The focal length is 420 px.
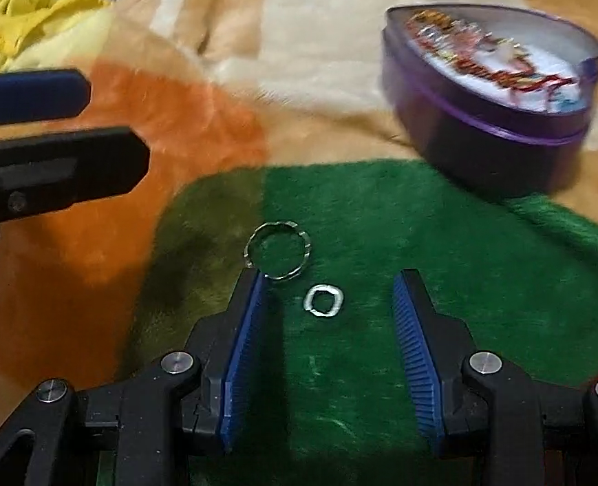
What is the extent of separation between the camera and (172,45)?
7.30 inches

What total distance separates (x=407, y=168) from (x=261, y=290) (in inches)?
2.93

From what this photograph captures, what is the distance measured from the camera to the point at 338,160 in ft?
0.524

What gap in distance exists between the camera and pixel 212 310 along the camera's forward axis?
0.127 metres

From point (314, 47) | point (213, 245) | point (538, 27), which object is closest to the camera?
point (213, 245)

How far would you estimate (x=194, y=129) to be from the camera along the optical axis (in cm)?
17.1

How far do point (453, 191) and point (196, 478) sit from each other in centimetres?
12.3

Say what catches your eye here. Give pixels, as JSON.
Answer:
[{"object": "round thin ring", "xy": [278, 249]}, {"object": "small squarish ring", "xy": [323, 299]}]

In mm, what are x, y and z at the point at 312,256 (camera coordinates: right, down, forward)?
(4, 4, 137)

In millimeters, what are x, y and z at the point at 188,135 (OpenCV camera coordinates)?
(-47, -44, 170)

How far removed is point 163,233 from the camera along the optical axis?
0.136 meters

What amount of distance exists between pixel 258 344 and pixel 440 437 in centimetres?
4.9

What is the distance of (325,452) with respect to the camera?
0.103 metres

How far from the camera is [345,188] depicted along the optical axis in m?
0.151

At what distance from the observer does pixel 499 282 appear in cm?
12.0

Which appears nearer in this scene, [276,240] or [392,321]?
[392,321]

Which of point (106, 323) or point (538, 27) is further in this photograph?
point (538, 27)

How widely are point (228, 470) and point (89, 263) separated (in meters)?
0.074
